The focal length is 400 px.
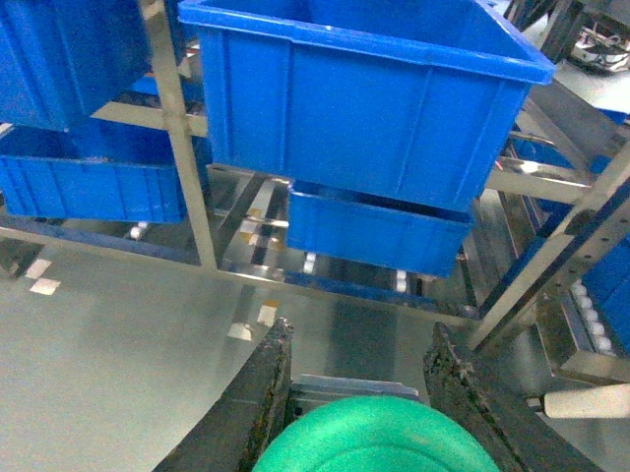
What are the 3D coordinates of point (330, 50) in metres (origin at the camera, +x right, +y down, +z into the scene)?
(0.007, -0.177, 0.360)

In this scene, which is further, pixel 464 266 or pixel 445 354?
pixel 464 266

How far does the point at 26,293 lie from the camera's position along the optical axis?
1.11 m

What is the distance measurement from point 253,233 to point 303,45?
1.02 meters

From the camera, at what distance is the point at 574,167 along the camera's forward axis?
2.099 ft

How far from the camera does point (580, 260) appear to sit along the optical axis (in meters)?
0.74

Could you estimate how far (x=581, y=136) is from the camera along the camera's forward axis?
2.302ft

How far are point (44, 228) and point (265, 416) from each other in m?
1.08

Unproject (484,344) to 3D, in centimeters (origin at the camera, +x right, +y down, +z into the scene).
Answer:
(43.2, 27.0, 104.6)

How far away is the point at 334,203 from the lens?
878 mm

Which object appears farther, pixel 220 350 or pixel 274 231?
pixel 274 231

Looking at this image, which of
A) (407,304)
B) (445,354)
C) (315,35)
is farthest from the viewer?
(407,304)

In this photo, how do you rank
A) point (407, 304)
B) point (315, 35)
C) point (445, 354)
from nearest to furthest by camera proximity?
point (445, 354) < point (315, 35) < point (407, 304)

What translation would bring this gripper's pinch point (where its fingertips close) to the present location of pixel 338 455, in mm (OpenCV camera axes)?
(-6, 12, -36)

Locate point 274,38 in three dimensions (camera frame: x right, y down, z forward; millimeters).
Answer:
(-44, -189, 362)

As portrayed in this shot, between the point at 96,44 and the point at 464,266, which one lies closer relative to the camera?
the point at 96,44

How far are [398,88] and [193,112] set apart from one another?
0.35m

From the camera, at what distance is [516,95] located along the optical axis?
36.3 centimetres

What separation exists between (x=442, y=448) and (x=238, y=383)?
38mm

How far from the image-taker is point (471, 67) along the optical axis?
34.4 centimetres

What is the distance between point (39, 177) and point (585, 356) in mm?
1210

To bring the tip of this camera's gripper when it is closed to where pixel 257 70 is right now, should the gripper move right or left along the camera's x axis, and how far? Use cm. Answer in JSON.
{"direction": "left", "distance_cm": 7.3}

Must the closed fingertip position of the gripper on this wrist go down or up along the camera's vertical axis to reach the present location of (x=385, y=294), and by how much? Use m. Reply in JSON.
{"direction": "down", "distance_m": 0.097}

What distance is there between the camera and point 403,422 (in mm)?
67

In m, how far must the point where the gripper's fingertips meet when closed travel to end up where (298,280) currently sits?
0.82

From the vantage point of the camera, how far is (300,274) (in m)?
0.93

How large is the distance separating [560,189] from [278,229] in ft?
3.04
